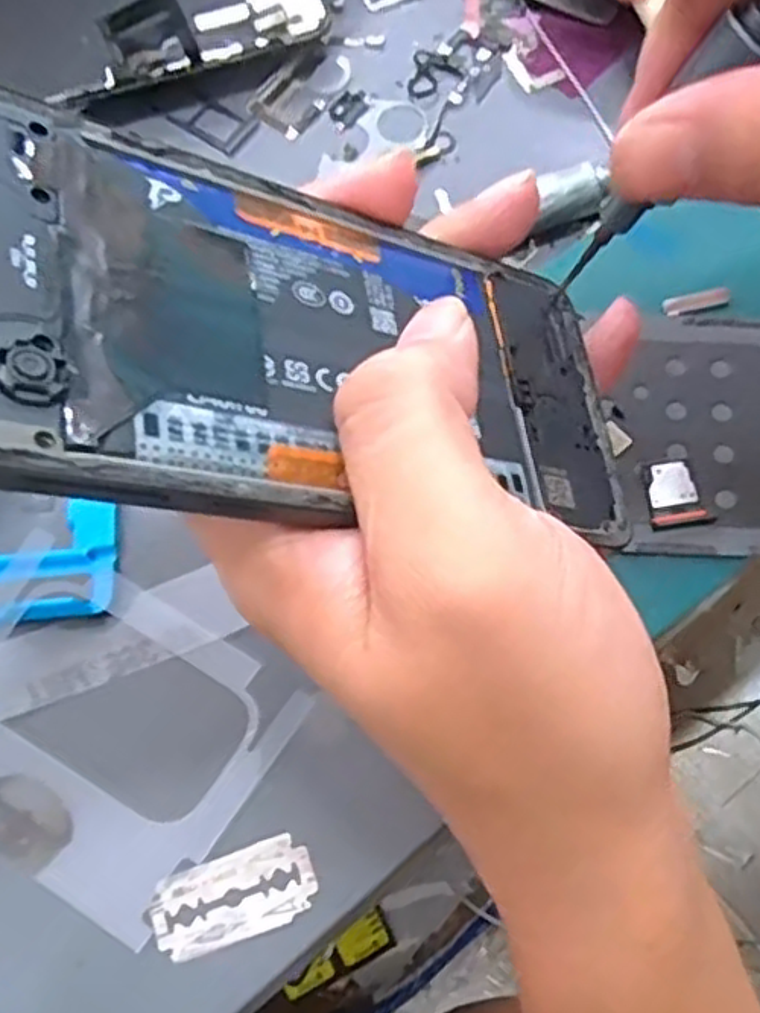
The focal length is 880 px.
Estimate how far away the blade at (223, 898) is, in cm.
23.0
